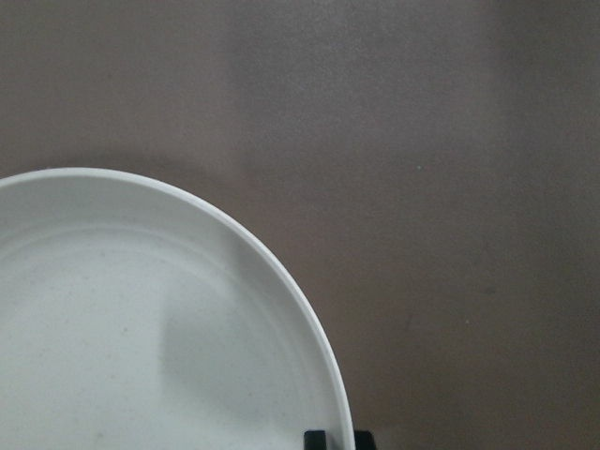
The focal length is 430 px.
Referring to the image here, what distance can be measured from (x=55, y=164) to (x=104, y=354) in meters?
0.083

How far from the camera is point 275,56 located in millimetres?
180

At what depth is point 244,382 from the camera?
0.560 feet

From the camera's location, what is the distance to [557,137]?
0.170 m

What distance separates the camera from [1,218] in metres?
0.165

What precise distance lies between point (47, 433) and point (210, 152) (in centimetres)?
13.0

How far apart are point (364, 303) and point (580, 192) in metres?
0.094

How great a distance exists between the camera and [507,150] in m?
0.171

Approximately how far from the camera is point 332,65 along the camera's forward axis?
0.178 metres

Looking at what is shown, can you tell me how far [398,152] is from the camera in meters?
0.174

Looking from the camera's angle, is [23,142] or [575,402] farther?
[23,142]

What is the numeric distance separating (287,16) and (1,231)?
14.3cm

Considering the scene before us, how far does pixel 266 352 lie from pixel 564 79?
0.160 metres

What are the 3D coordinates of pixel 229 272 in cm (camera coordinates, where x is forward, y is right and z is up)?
(16.8, -2.8, -1.9)

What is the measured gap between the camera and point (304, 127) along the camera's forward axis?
17.8 cm

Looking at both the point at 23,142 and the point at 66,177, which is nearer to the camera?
the point at 66,177

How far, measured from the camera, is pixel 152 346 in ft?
0.566

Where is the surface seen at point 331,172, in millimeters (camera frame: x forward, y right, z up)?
(176, 12, 21)

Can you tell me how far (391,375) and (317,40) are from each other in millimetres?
139

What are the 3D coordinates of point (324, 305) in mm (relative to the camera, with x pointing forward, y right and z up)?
(173, 9, -33)

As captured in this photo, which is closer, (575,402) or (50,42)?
(575,402)
